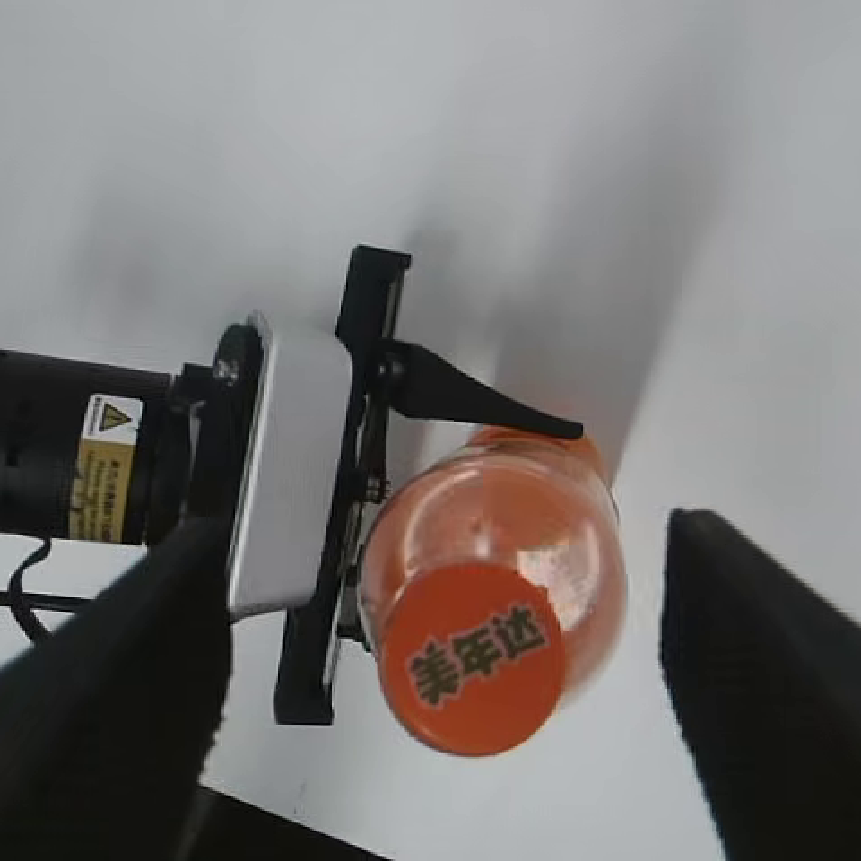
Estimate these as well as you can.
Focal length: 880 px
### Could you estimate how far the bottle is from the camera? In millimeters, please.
141 millimetres

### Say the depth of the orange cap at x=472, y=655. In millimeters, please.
139 millimetres

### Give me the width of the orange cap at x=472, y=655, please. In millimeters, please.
29 millimetres

